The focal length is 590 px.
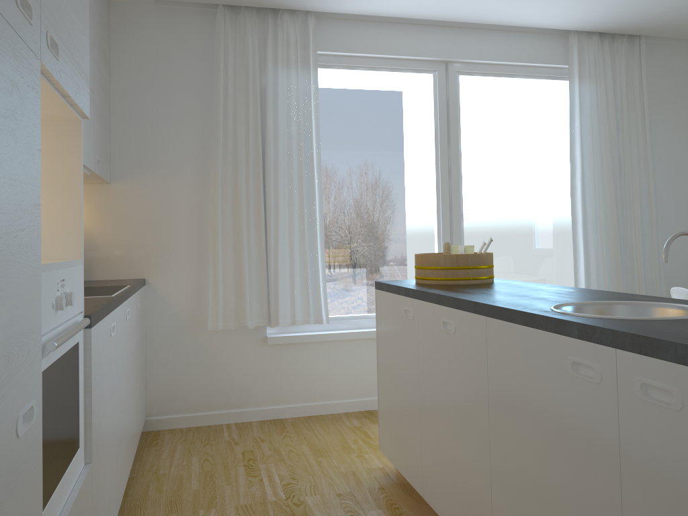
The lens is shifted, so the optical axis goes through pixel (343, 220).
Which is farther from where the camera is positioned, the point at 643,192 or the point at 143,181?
the point at 643,192

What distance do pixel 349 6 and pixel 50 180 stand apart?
266cm

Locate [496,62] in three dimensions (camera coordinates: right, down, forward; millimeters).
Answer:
(1131, -1177, 4419)

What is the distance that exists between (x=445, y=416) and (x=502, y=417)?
1.44ft

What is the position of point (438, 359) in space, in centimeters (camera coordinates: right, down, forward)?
(36, 53, 226)

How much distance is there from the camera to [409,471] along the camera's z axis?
258cm

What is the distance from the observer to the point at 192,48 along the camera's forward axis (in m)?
3.88

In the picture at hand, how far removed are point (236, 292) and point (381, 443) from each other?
4.49ft

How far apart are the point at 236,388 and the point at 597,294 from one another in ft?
8.28

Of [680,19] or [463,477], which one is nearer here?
[463,477]

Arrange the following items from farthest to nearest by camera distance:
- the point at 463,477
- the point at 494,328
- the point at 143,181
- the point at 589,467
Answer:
1. the point at 143,181
2. the point at 463,477
3. the point at 494,328
4. the point at 589,467

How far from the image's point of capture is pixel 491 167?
176 inches

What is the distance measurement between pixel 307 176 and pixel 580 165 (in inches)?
81.9

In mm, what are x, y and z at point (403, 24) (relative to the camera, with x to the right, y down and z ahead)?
(424, -1398, 4243)

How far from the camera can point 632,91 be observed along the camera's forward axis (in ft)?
15.2

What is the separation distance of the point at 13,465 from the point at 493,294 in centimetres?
161

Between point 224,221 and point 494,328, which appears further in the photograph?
point 224,221

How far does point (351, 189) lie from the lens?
4197 millimetres

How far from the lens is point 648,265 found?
15.0 ft

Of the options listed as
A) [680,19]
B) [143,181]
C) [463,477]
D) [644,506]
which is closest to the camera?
[644,506]

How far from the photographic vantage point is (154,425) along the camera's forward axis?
12.2 ft

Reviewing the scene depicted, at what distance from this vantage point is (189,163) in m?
3.85

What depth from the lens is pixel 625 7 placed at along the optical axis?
13.2ft
